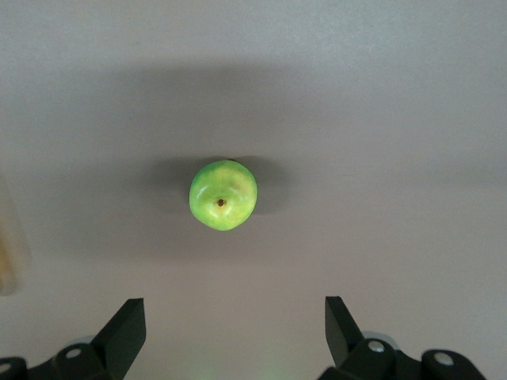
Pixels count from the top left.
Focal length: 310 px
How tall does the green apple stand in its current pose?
2.6 in
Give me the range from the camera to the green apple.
13.4 in
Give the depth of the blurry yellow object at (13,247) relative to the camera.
18.3 in
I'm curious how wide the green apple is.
3.2 in
